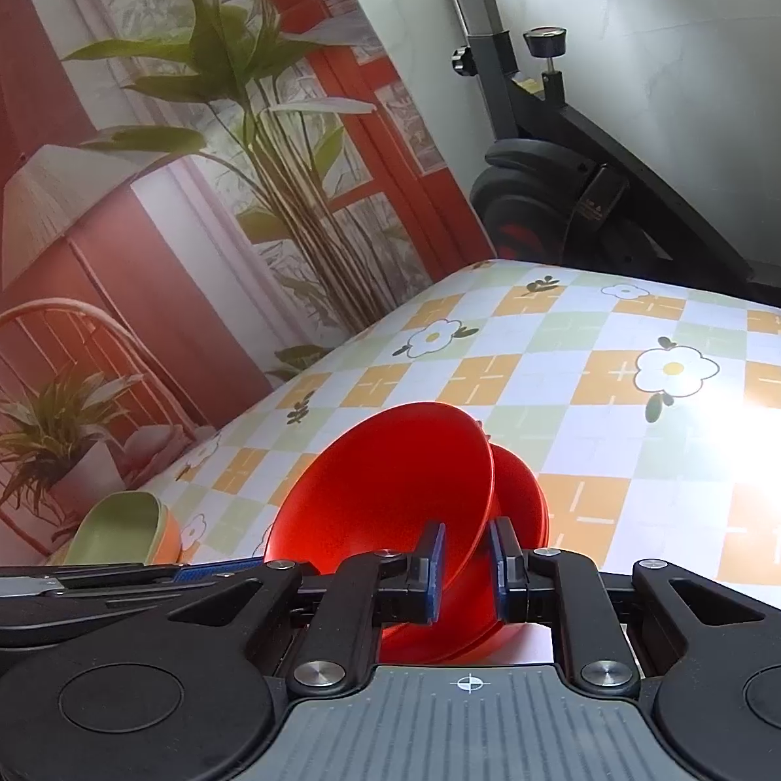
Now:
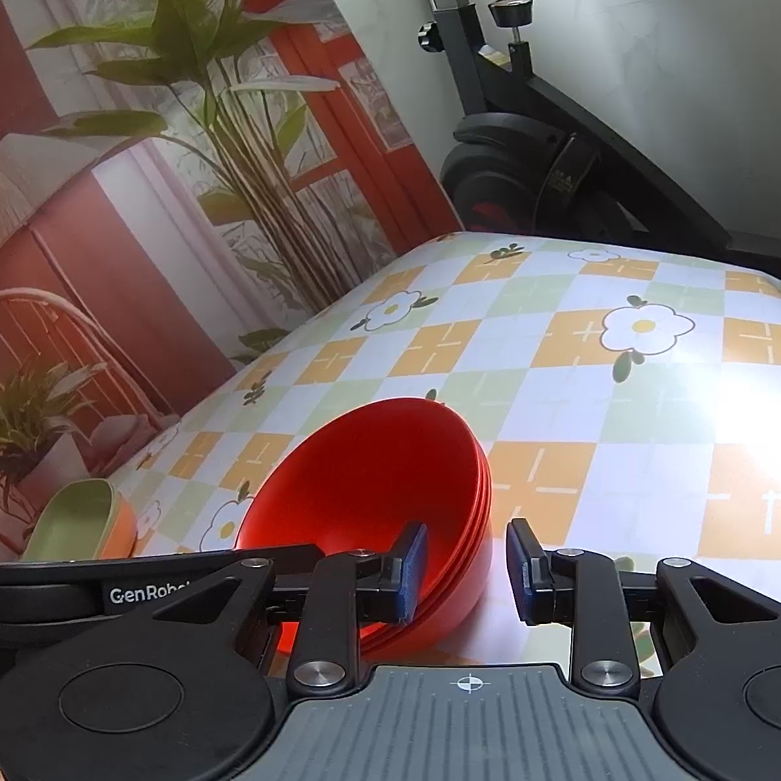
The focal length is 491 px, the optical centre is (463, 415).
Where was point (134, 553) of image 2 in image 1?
[179, 562]
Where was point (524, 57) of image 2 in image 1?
[557, 86]
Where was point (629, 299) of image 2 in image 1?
[660, 341]
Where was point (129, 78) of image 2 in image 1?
[167, 94]
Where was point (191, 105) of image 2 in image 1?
[230, 124]
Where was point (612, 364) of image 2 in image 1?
[645, 405]
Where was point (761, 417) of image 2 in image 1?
[775, 459]
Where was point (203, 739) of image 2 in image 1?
on the gripper
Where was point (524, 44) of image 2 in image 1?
[557, 74]
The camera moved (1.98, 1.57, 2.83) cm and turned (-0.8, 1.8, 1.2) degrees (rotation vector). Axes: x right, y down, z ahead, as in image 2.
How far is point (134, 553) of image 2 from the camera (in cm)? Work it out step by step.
Same point in image 1: (179, 562)
Lens distortion: too large to triangulate
Estimated depth ≈ 35.3 cm
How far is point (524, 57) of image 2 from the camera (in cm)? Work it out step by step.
Same point in image 1: (557, 86)
Lens distortion: too large to triangulate
Estimated depth ≈ 51.2 cm
